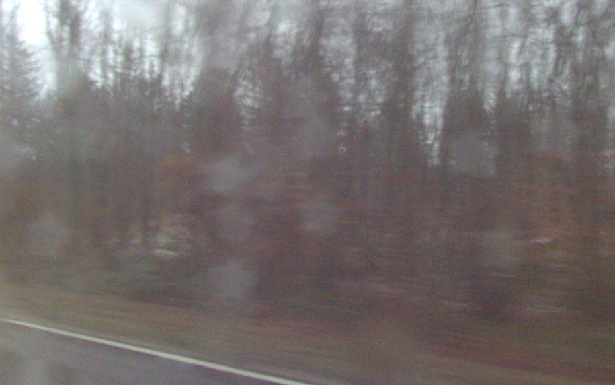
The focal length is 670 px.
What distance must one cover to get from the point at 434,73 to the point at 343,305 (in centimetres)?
534

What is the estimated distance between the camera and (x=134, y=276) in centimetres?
1701

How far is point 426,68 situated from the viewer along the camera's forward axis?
12.0 meters

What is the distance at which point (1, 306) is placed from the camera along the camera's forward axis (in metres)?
11.6

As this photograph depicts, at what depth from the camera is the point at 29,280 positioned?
18.2 metres

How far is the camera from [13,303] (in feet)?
40.5

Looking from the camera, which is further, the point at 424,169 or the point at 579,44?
the point at 579,44

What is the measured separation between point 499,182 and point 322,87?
509 centimetres

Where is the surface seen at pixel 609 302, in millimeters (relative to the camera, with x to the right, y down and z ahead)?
(6309, 2242, 14372)

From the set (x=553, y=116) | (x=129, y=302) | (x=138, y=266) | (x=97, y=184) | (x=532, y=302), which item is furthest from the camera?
(x=97, y=184)

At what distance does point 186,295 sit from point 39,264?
1018cm

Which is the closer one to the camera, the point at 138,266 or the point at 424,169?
the point at 424,169

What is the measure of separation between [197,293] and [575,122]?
28.3 feet

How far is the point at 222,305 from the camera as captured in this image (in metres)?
13.7

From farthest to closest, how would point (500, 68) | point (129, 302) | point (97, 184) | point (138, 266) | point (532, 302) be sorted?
point (97, 184) > point (138, 266) > point (532, 302) > point (129, 302) > point (500, 68)

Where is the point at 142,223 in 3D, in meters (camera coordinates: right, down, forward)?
(-13.22, 2.40, 53.03)

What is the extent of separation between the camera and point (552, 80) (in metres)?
12.8

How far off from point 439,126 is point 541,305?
4901 millimetres

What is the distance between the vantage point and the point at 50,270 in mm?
19372

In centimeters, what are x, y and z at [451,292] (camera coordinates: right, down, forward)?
(388, 264, 1844)

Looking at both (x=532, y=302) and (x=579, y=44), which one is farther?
(x=532, y=302)

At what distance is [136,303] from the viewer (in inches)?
580

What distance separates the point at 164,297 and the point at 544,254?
7.84 meters
